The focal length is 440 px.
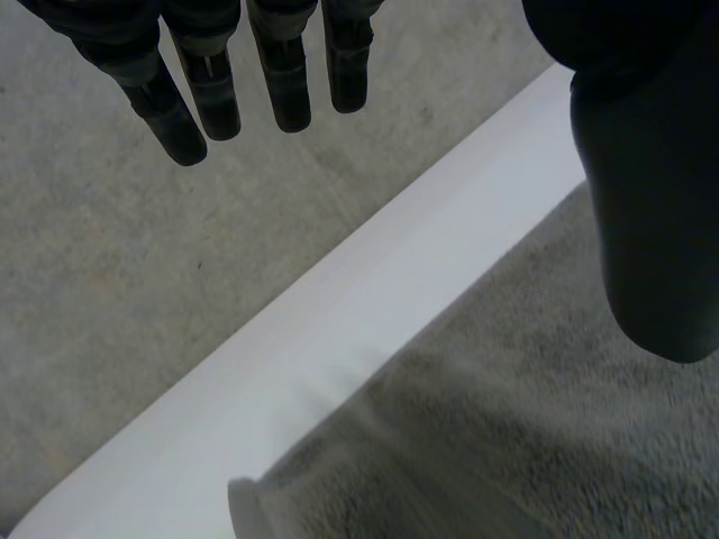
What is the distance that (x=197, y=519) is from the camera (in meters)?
0.295

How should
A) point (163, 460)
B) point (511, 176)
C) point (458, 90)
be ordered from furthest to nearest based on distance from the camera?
point (458, 90)
point (511, 176)
point (163, 460)

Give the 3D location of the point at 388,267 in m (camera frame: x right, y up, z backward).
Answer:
(0.029, 0.006, -0.461)

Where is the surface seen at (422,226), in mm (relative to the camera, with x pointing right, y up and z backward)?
(71, 54, -503)

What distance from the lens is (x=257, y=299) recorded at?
0.608 m

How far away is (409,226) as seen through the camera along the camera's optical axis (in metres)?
0.530

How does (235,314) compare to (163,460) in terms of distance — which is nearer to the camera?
(163,460)

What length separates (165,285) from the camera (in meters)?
0.556

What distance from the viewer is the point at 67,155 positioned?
1.635 ft

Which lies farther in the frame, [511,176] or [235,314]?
[235,314]

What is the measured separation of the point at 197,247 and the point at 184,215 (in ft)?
0.144

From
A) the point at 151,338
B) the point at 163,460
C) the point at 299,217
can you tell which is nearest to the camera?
the point at 163,460

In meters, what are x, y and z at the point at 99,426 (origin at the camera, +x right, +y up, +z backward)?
(-0.320, -0.188, -0.536)

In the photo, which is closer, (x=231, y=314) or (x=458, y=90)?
(x=231, y=314)

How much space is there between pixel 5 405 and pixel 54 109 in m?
0.338

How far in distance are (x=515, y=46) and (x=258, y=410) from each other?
749mm

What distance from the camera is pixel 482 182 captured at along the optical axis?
0.505 m

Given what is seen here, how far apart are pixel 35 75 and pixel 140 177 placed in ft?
0.476

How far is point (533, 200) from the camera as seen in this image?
1.289ft

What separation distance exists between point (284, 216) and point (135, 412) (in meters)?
0.319

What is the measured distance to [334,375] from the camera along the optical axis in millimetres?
346

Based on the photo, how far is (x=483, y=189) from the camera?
0.485 metres

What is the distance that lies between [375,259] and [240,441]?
243 millimetres
